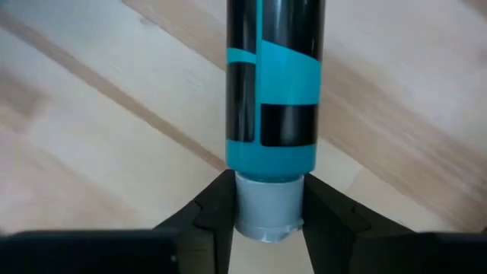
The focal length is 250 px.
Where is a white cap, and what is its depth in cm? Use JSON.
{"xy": [269, 201], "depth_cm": 8.4}
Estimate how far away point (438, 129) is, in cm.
12.4
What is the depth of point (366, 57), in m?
0.121
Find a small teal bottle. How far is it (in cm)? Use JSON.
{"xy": [275, 27], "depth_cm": 7.6}
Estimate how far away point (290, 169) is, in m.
0.082
